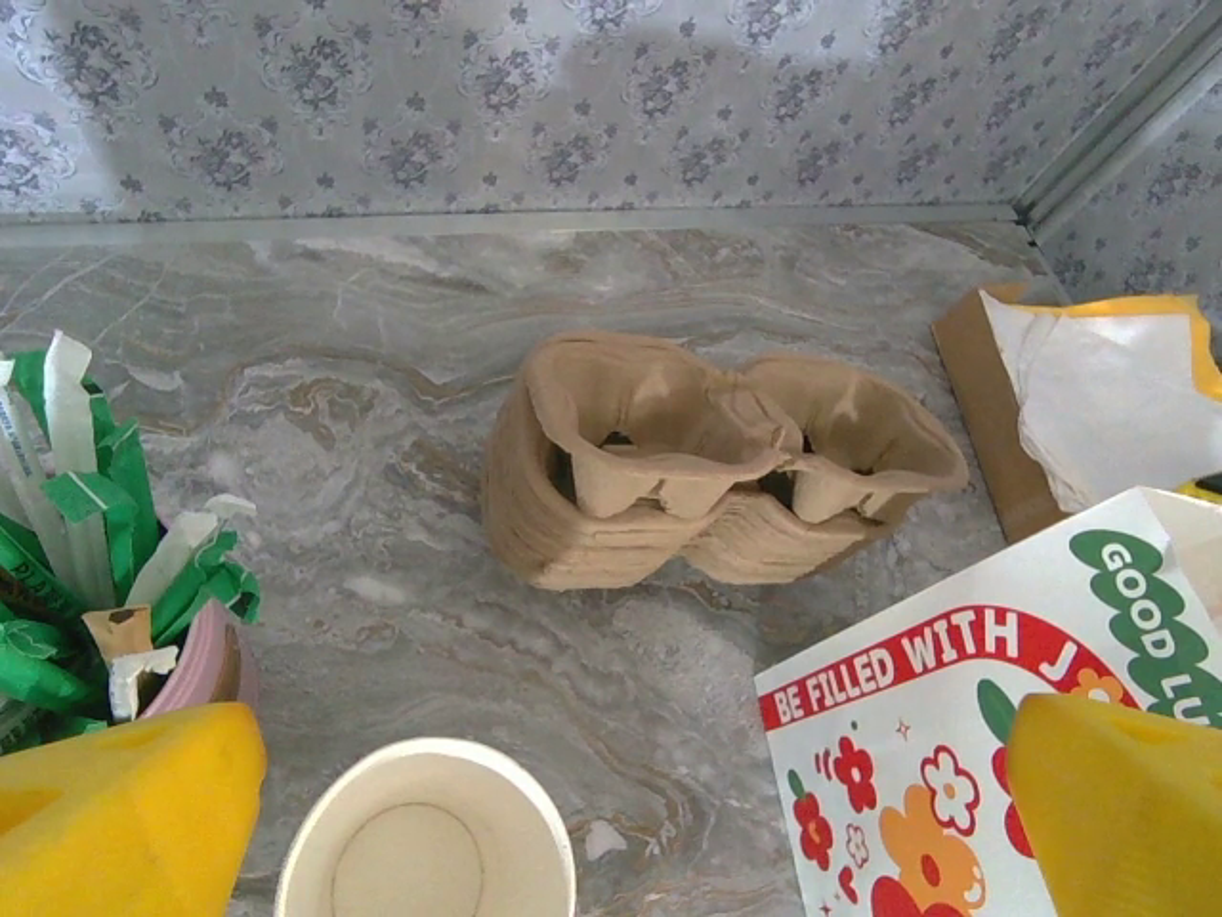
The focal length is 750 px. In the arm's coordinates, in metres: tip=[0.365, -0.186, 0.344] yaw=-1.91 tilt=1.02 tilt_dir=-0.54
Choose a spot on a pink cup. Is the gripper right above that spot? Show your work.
Pink cup: at (214, 669)
Spot straight below the gripper: (443, 856)
Offset right in the image: about -0.094 m
Offset up in the image: about 0.055 m
Image right, in the arm's axes = (cos(yaw), sin(yaw)) = (cos(-1.91), sin(-1.91)) = (-0.333, -0.943)
Image up, in the arm's axes = (-sin(yaw), cos(yaw)) = (0.943, -0.333)
Move = offset right * image right + offset up * image up = -0.094 * (-0.333, -0.943) + 0.055 * (0.943, -0.333) = (0.083, 0.070) m
Target = tip + move = (0.365, -0.186) + (0.083, 0.070) = (0.448, -0.116) m
Distance to move = sqrt(0.083^2 + 0.070^2) = 0.109 m
Lined up (within 0.02 m)? 0.109 >= 0.02, so no
